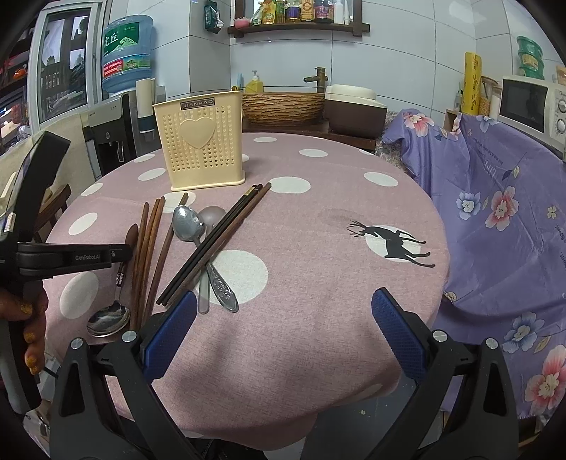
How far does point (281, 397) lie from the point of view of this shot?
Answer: Around 11.0 cm
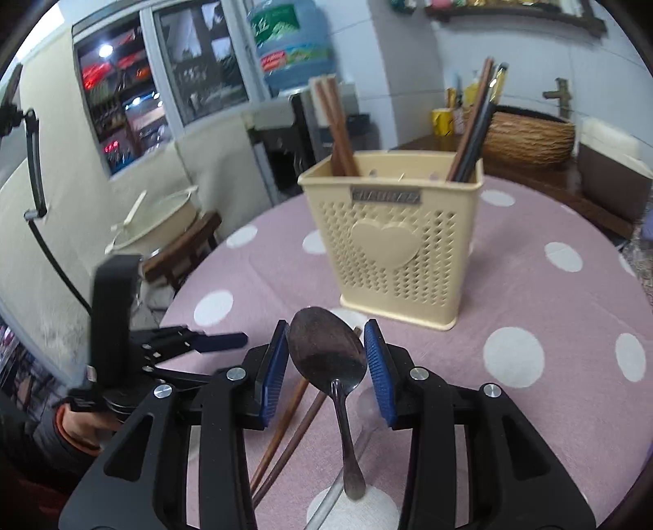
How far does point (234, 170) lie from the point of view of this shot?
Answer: Around 97.5 cm
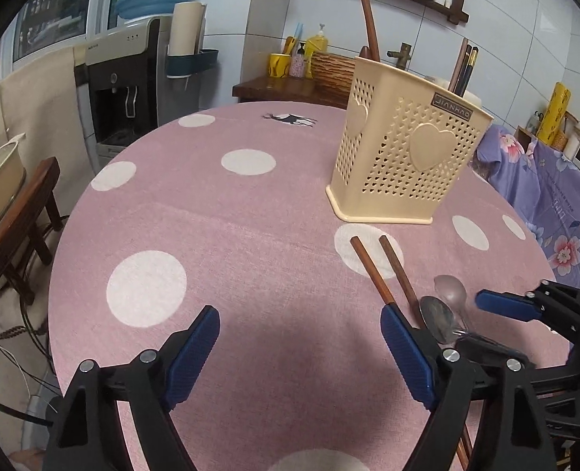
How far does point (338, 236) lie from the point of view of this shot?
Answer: Around 22.7 cm
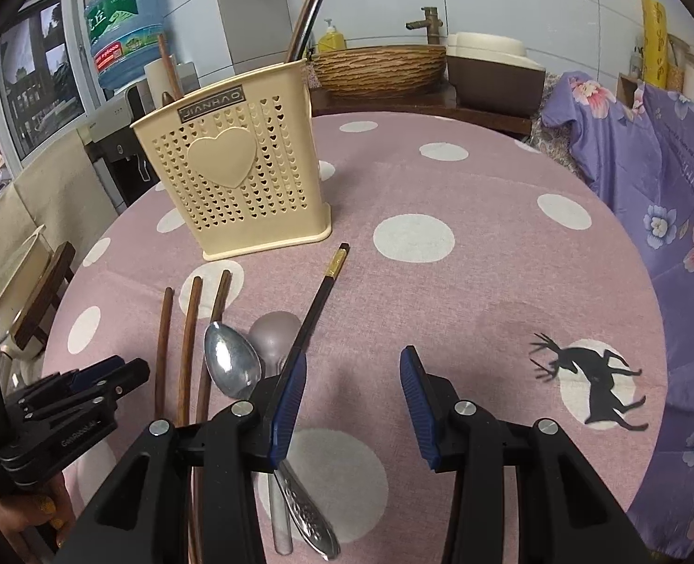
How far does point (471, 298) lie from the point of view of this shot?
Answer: Around 19.4 cm
